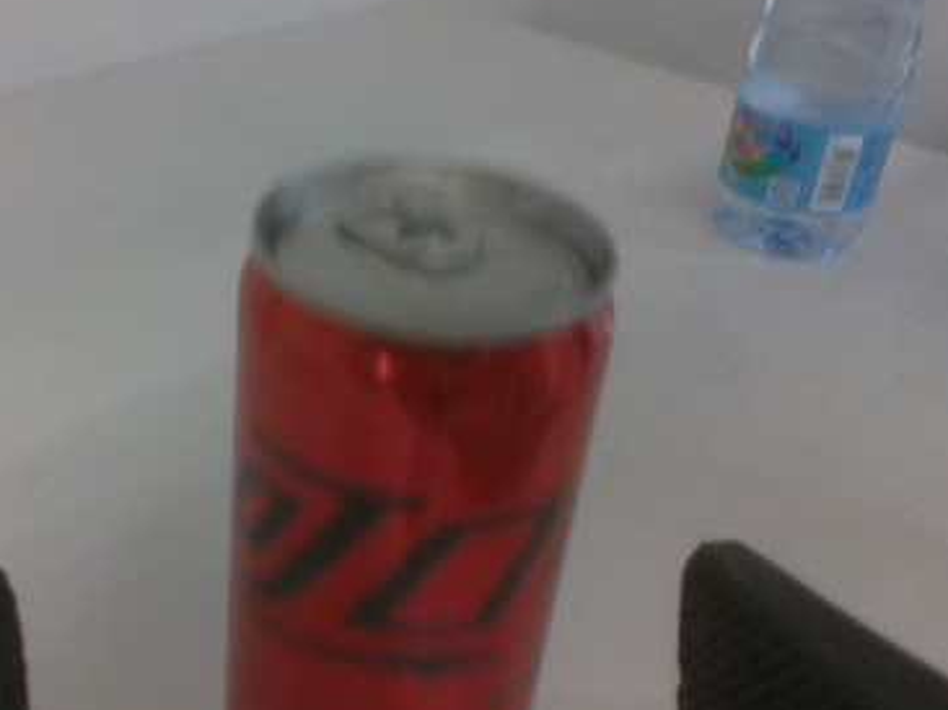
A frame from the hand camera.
(1) Rejecting the object shown lower in the frame, which of the bottle at pixel column 832, row 47 or the red can at pixel column 423, row 628 would be chosen?
[a] the bottle [b] the red can
Solution: [a]
(2) If a portrait-mode effect kept the foreground crisp and blurred the background, which of the red can at pixel column 423, row 628 or the bottle at pixel column 832, row 47 would end up sharper?
[a] the bottle [b] the red can
Solution: [b]
(3) If a spotlight sweeping sideways lit the bottle at pixel column 832, row 47 first and then the red can at pixel column 423, row 628, which way was it moving, left or right?
[a] right [b] left
Solution: [b]
(4) Which side of the bottle at pixel column 832, row 47 would I tap, left or right as seen in the image, to move it closer to the red can at pixel column 423, row 628?
[a] right [b] left
Solution: [a]
